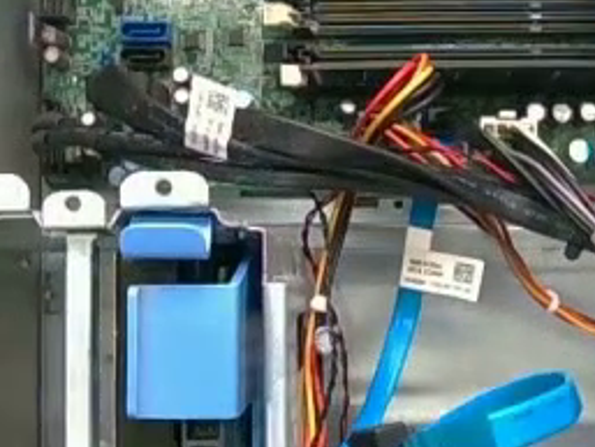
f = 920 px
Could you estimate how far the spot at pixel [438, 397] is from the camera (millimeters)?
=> The camera is 329 mm from the spot at pixel [438, 397].
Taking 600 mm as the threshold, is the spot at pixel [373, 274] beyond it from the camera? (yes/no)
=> No.
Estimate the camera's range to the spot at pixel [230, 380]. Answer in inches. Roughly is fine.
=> That's 7 in.
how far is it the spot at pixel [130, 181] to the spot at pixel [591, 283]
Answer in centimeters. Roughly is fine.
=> Estimated: 20 cm.
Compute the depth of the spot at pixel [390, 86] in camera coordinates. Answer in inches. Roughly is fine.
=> About 10 in from the camera.
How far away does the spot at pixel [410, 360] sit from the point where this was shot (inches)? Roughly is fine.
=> 13 in, roughly.
